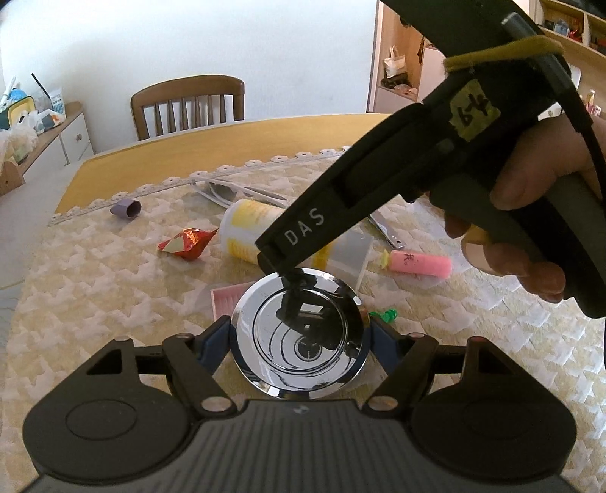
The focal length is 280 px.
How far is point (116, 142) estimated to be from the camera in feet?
2.913

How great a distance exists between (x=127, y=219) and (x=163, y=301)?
0.126m

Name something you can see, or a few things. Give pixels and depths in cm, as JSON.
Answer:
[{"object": "pink card", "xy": [225, 303], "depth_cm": 18.6}, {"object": "chrome disc", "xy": [299, 333], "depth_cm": 12.7}]

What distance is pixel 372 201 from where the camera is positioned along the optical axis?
81 mm

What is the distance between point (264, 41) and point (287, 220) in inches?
45.02

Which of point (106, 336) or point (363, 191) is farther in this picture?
point (106, 336)

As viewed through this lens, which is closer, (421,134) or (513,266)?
(421,134)

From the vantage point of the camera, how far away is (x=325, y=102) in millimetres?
1178

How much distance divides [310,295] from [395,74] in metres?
3.190

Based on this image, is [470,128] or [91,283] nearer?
[470,128]

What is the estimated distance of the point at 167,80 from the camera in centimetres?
83.2

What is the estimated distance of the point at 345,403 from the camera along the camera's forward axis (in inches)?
2.38

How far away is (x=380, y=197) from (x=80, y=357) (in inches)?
8.22

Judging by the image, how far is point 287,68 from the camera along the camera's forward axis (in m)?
1.000

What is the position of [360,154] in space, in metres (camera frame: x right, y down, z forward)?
(0.017, -0.029, 0.077)

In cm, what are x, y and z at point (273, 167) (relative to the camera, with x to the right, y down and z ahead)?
(-3.3, -10.4, 33.4)

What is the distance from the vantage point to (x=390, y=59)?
2.369 meters

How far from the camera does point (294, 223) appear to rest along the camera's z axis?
0.322 ft
